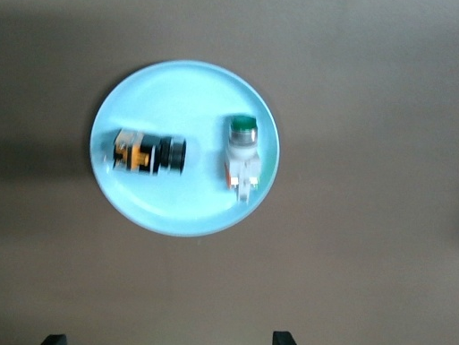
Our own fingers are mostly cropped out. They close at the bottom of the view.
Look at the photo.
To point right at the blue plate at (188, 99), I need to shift 0.4 centimetres right and 15.0 centimetres up.
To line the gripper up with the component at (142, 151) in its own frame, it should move 3.8 centimetres left and 10.1 centimetres up.
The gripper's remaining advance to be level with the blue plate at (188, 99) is 17.7 centimetres.
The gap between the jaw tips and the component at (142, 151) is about 19.9 centimetres.
